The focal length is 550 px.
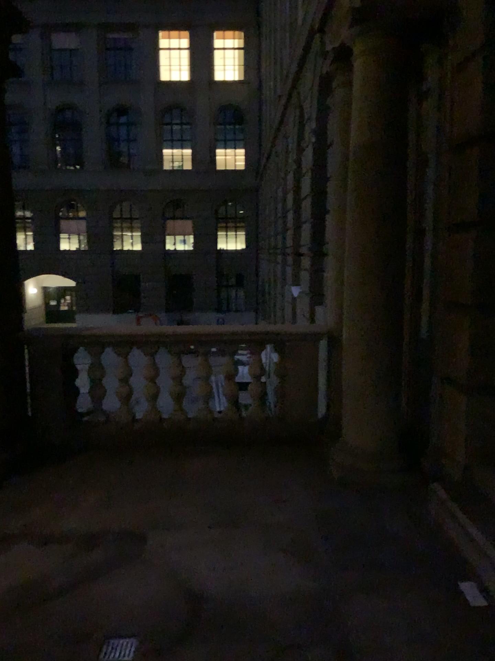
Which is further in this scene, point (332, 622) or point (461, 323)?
point (461, 323)

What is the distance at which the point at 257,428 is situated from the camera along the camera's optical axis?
4.65 metres

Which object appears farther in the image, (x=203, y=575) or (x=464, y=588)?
(x=203, y=575)

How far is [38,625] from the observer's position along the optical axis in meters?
2.41

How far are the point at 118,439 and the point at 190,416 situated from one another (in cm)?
64

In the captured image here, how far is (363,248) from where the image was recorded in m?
3.69

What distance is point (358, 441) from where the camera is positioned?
3.86 meters

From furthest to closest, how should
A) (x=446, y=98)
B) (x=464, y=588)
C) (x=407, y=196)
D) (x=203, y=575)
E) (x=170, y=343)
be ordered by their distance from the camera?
(x=170, y=343), (x=407, y=196), (x=446, y=98), (x=203, y=575), (x=464, y=588)

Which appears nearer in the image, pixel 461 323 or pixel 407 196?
pixel 461 323

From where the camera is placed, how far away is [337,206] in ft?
13.8

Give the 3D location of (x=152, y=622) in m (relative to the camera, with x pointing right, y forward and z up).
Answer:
(-0.42, 2.44, -1.33)

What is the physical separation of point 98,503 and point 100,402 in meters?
1.19

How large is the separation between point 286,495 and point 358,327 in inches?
48.4

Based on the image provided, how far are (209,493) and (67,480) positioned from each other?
105cm

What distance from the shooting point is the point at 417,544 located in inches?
119

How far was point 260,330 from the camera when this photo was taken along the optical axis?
4570 mm

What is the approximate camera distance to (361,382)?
3.79 m

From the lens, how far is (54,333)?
14.6ft

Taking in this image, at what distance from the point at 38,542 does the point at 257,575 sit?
50.2 inches

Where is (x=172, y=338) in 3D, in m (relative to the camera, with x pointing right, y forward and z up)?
(-0.62, 4.58, -0.13)

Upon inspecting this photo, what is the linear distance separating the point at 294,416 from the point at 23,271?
2.57m

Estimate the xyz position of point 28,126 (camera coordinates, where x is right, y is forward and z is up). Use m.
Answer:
(-1.83, 4.59, 1.65)

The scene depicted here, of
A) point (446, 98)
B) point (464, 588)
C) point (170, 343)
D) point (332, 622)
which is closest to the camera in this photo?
point (332, 622)
